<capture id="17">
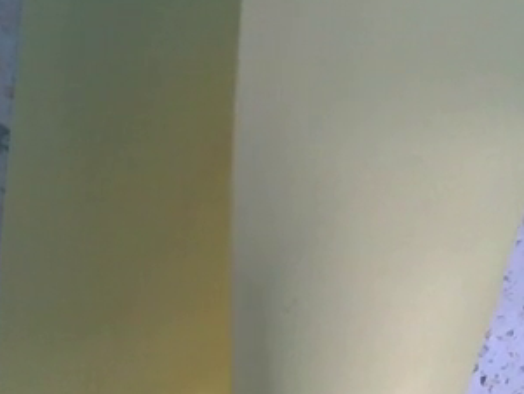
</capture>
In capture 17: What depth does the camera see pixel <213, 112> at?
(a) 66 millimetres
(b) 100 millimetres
b
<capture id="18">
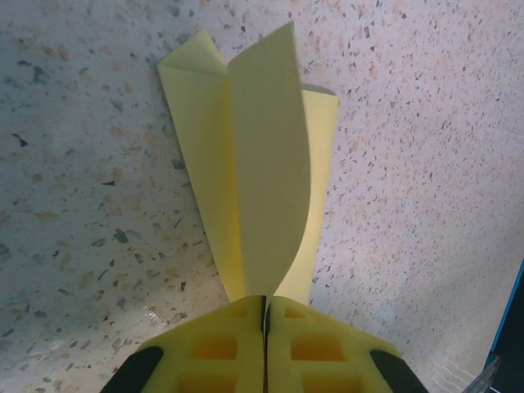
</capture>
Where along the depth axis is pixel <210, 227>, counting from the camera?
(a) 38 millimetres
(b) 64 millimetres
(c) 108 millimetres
c
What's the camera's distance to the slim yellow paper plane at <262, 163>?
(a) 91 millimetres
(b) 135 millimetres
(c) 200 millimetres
a
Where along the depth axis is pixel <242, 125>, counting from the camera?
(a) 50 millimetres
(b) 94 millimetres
b
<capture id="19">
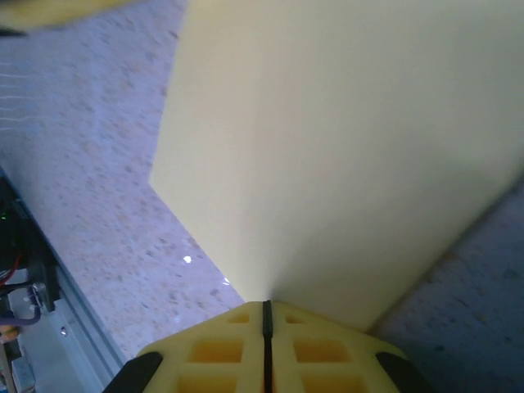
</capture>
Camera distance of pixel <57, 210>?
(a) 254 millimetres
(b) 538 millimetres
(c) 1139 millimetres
a
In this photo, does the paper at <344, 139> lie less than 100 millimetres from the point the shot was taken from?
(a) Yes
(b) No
a
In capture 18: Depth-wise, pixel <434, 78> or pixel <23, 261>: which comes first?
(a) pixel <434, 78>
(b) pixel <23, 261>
b
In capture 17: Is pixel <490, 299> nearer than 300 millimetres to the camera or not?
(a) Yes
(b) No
a
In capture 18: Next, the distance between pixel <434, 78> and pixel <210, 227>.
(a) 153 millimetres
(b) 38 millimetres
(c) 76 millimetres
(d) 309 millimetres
a
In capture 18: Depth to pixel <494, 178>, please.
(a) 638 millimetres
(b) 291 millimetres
b
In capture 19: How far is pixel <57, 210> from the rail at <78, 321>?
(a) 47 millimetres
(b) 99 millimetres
b
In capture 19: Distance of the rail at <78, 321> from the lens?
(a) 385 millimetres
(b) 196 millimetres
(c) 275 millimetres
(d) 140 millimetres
c
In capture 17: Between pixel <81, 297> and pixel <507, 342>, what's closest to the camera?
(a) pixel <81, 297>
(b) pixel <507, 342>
a
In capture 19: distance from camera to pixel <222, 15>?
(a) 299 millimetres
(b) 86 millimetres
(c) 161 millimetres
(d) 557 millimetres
b
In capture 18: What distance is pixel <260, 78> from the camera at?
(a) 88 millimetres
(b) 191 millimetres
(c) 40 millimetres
a
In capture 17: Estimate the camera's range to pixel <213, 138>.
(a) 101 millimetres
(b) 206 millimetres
a
